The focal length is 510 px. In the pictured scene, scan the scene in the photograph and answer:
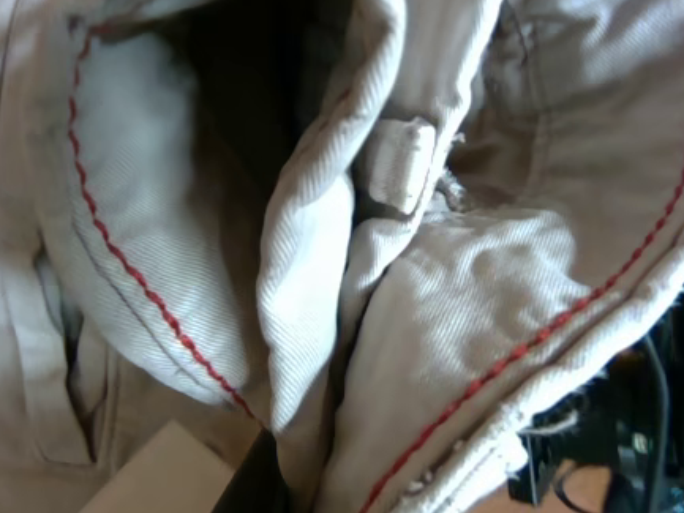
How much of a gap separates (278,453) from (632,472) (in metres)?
0.225

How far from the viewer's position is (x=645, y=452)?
231mm

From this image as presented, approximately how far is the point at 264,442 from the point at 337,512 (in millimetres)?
16

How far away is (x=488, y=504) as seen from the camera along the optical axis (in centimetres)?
42.3

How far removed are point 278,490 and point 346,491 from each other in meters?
0.013

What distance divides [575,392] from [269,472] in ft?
0.716

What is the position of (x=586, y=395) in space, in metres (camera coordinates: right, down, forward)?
(0.115, 0.066, 0.244)

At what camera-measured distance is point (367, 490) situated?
0.069 m

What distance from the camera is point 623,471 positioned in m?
0.242

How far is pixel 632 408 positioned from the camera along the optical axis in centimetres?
23.3

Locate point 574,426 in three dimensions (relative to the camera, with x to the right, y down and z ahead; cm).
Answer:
(11.0, 8.1, 24.6)

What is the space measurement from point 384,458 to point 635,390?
0.202m

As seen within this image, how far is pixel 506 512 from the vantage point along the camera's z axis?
43.6 cm

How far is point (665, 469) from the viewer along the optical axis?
0.229 m

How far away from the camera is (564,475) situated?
1.562 ft

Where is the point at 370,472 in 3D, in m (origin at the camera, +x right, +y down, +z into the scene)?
(0.004, 0.031, 0.073)

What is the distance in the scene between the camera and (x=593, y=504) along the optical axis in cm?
50.8
